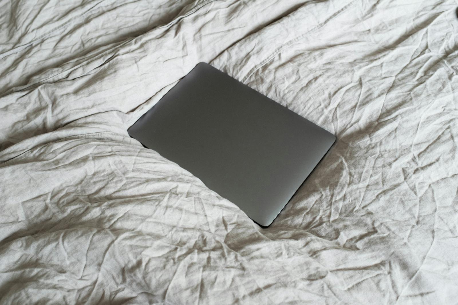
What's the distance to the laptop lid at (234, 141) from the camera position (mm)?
Depth: 931 mm.
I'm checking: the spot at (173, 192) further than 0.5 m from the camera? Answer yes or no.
Yes.
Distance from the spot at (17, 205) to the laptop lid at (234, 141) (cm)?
36.8 cm
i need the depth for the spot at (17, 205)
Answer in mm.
Roughly 799 mm from the viewpoint.
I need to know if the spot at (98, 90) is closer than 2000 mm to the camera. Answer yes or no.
Yes.
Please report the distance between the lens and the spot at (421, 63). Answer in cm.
99.7 cm or so.
